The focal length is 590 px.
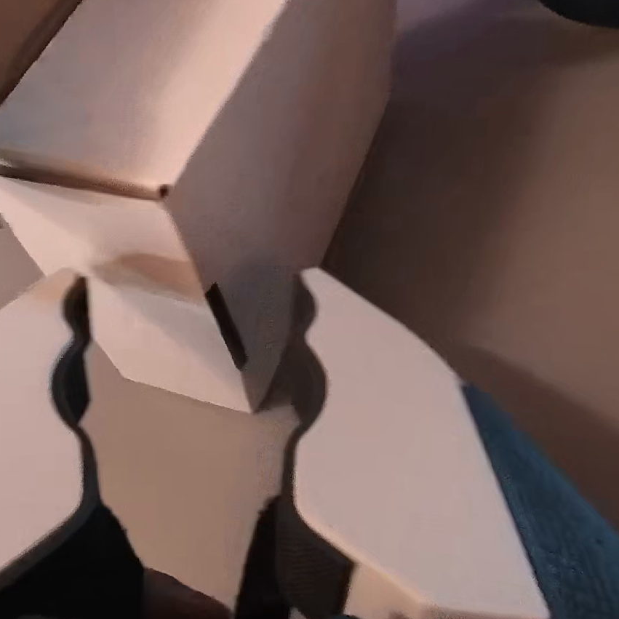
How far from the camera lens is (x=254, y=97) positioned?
127mm

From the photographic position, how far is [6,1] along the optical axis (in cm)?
11.2

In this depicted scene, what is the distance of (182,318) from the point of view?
0.144m

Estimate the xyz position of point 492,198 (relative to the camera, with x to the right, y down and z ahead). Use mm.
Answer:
(61, -41, 231)

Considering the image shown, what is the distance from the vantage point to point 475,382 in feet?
0.635

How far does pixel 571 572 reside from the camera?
0.236 ft

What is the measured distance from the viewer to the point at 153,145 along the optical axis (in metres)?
0.109

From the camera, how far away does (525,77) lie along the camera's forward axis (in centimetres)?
26.2

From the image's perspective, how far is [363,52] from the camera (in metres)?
0.197

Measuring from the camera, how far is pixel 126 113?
114mm
